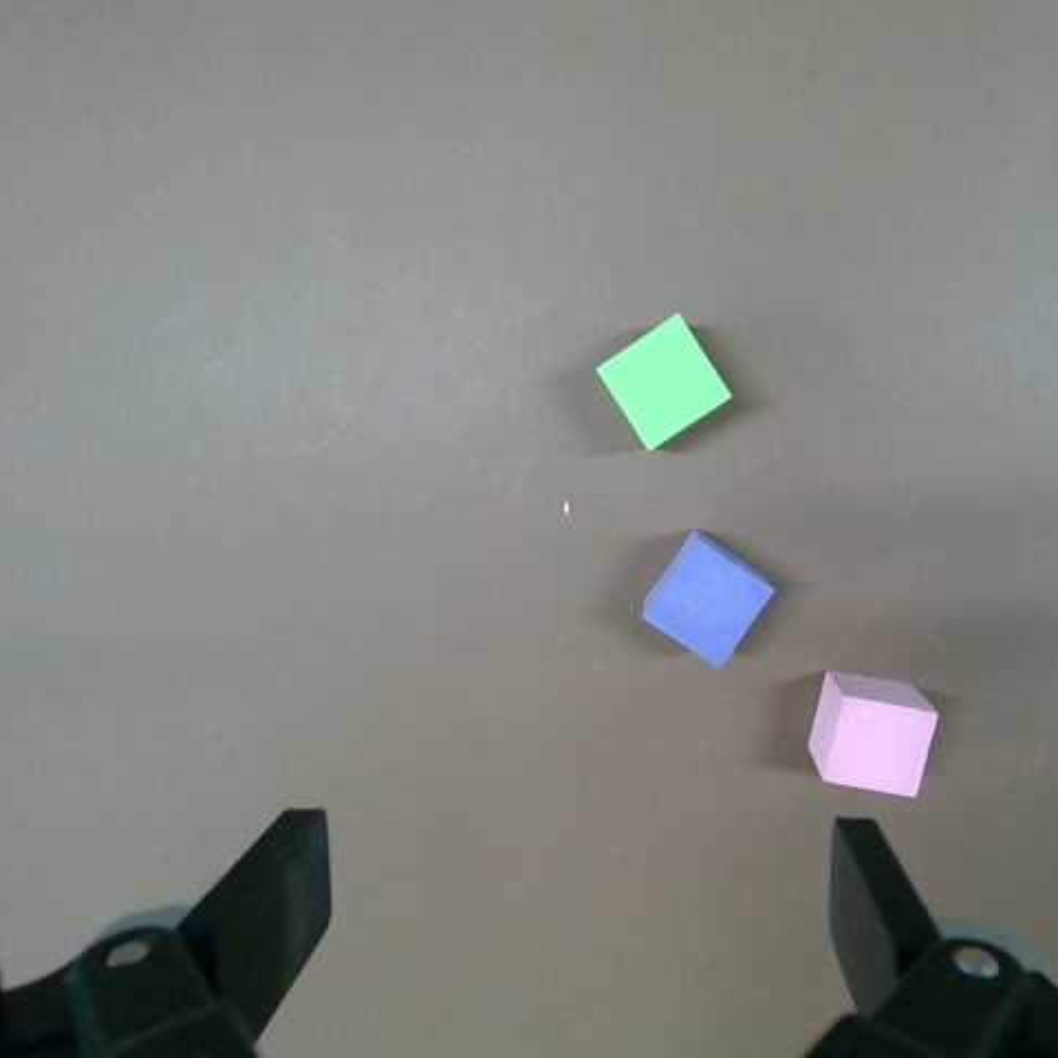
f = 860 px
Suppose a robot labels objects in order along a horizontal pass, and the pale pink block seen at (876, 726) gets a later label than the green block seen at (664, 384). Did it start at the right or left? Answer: left
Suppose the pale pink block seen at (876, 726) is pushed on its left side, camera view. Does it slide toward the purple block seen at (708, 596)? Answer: no
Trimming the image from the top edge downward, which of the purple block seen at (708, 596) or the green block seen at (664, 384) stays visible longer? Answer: the purple block
